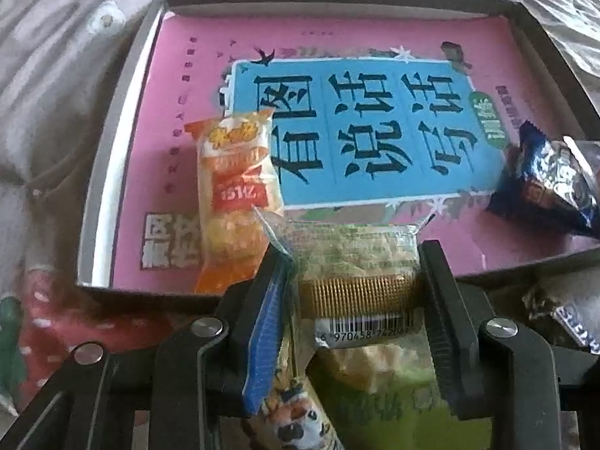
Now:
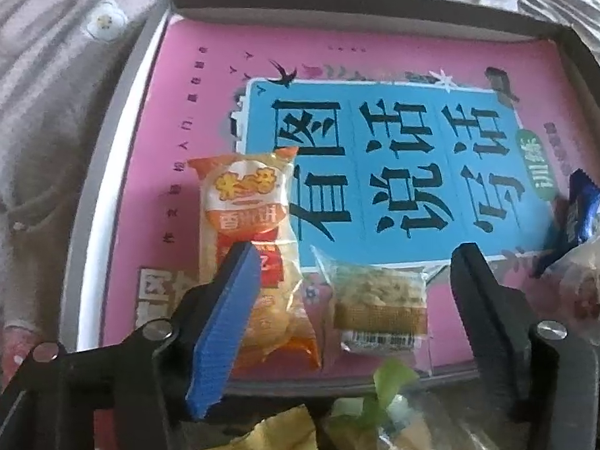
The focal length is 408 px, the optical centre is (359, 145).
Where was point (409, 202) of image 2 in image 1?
[372, 151]
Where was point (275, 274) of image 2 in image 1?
[260, 201]
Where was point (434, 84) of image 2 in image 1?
[394, 57]
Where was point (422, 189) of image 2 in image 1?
[384, 141]
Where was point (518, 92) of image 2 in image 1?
[471, 60]
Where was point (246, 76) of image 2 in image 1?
[231, 58]
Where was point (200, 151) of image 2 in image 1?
[194, 118]
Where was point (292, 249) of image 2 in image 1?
[274, 183]
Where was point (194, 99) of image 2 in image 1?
[187, 79]
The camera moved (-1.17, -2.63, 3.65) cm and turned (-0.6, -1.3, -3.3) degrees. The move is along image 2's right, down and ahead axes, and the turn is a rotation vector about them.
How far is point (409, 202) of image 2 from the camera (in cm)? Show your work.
In image 1: (372, 151)
Lens distortion: small
Without the rotation = (372, 151) rotated by (0.6, 1.3, 3.3) degrees = (381, 148)
Parallax in y = 148 - 202 = -54 px
Pixels from centre = 148 - 145 = 3 px
Depth = (focal length * move down - pixels from centre * move ahead) / parallax = (408 * (-2.63) - 3 * 3.65) / (-54) = (-1073.04 - 10.95) / (-54) = -1083.99 / (-54) = 20.1 cm
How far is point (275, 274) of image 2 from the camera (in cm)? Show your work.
In image 1: (260, 201)
Lens distortion: too large to triangulate
Depth ≈ 14.2 cm
